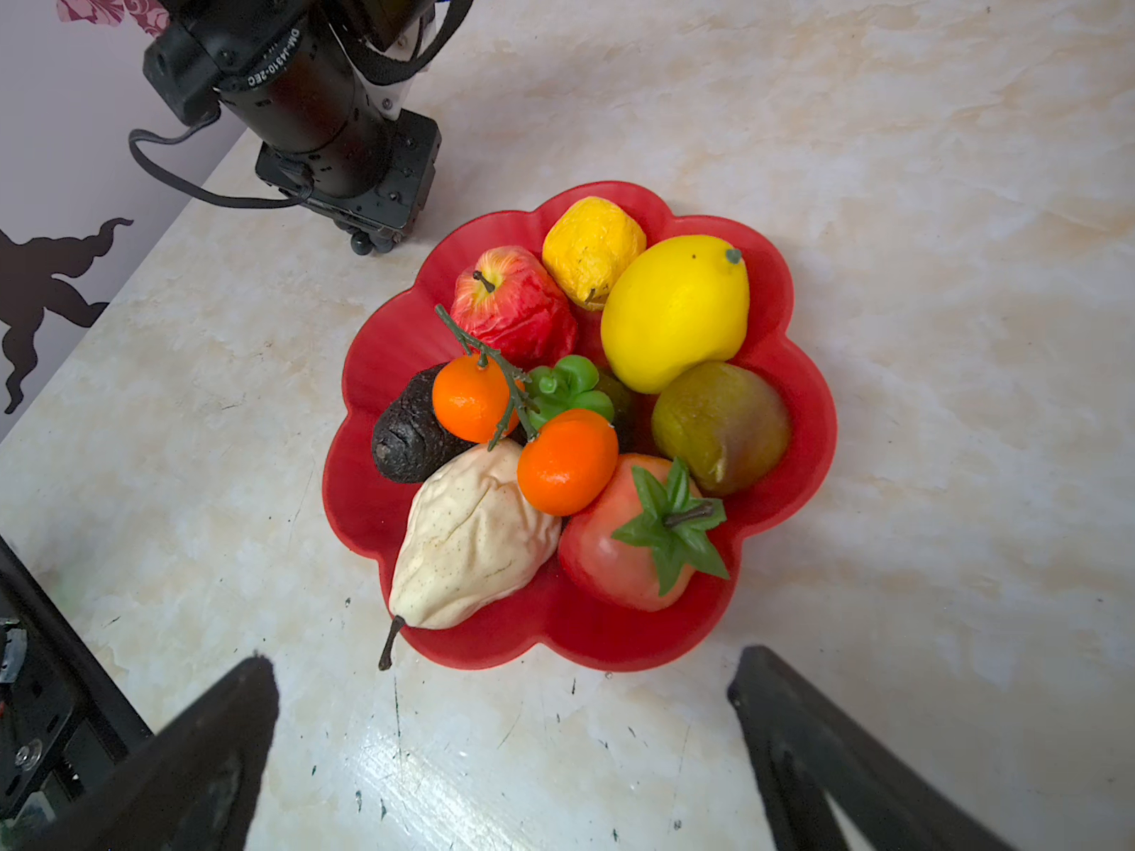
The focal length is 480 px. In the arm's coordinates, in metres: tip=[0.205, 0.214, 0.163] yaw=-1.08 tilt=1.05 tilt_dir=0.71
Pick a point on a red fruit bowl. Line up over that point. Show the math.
Red fruit bowl: pixel (373, 384)
Where the gripper would land: (626, 706)
Offset right in the image ≈ -0.129 m
Offset up in the image ≈ 0.161 m
Image right, in the arm's axes = (cos(yaw), sin(yaw)) = (cos(-1.08), sin(-1.08)) = (0.471, -0.882)
Image up, in the arm's axes = (-sin(yaw), cos(yaw)) = (0.882, 0.471)
Move = offset right × image right + offset up × image up = -0.129 × (0.471, -0.882) + 0.161 × (0.882, 0.471) = (0.081, 0.190) m
Goal = tip + move = (0.205, 0.214) + (0.081, 0.190) = (0.286, 0.404) m
Length of the move = √(0.081² + 0.190²) = 0.207 m
Lined up before the move (within 0.02 m)? 0.207 ≥ 0.02, so no
